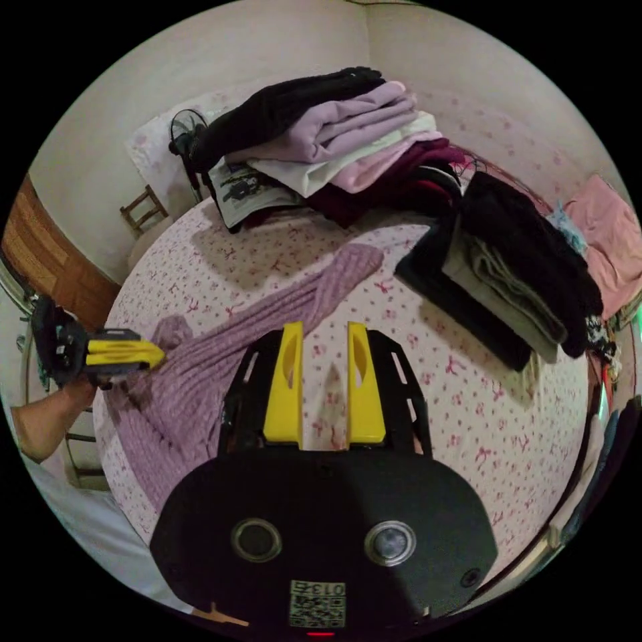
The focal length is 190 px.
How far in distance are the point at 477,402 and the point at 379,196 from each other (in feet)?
1.096

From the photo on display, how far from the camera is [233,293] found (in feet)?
0.867

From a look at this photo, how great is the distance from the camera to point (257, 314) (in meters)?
0.233

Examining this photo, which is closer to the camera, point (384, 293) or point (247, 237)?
point (384, 293)

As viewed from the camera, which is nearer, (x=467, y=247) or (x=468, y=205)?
(x=468, y=205)

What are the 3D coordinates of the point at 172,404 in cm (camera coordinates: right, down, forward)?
(-20.0, 10.3, 18.8)

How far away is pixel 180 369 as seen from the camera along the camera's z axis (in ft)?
0.681

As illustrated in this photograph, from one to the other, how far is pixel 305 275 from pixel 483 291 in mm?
234

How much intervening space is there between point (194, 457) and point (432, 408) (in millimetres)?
287

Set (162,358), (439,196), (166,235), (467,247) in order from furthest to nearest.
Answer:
(166,235) > (439,196) > (162,358) > (467,247)

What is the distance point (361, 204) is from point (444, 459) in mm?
363

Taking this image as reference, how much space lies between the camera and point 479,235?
0.141 metres

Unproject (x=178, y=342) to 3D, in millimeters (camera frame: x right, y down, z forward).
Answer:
(-210, 24, 224)

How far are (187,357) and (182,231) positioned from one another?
37.3cm

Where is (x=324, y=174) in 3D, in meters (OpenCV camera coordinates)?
(0.002, -0.193, 0.194)

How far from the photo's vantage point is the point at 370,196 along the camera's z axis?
0.248m

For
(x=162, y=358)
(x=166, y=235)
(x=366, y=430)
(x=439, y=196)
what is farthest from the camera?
(x=166, y=235)

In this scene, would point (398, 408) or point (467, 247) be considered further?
point (467, 247)

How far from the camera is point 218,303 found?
26.0 cm

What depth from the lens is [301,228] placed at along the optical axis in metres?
0.312

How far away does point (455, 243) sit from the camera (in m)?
0.178

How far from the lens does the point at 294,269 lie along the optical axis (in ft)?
0.896

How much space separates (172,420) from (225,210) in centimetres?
34.9
